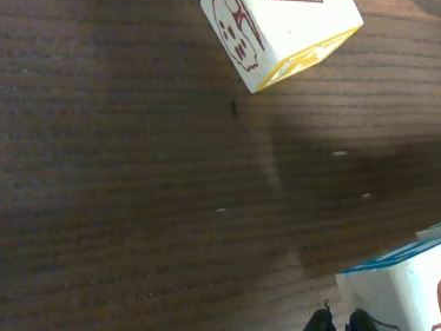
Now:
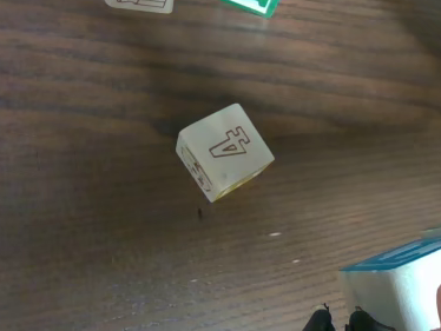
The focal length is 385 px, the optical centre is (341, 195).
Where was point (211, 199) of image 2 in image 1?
[252, 87]
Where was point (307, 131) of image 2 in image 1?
[387, 10]
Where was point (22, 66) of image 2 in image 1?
out of view
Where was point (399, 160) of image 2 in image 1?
out of view
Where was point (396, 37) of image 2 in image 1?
out of view
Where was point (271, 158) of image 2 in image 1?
[358, 21]
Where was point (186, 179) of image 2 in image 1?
[216, 51]
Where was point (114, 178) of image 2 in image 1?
[98, 31]
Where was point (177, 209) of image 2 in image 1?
[198, 96]
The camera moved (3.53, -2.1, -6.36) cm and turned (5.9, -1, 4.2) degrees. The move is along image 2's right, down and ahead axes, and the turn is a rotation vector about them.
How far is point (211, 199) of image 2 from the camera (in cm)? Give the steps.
Match in image 1: (252, 87)
Lens distortion: small
Without the rotation = (252, 87) rotated by (-5.9, 1, -4.2) degrees = (255, 135)
Parallax in y = 135 - 199 = -64 px
Pixels from centre = 135 - 195 = -60 px
Depth = (focal length * move down - pixels from centre * move ahead) / parallax = (385 * (-2.1) - (-60) * (-6.36)) / (-64) = (-808.5 - 381.6) / (-64) = -1190.1 / (-64) = 18.6 cm
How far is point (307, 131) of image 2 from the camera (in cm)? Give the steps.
Match in image 1: (387, 10)
Lens distortion: small
Without the rotation = (387, 10) rotated by (-5.9, 1, -4.2) degrees = (380, 53)
Parallax in y = 53 - 131 = -78 px
Pixels from centre = 53 - 195 = -142 px
Depth = (focal length * move down - pixels from centre * move ahead) / parallax = (385 * (-2.1) - (-142) * (-6.36)) / (-78) = (-808.5 - 903.12) / (-78) = -1711.62 / (-78) = 21.9 cm
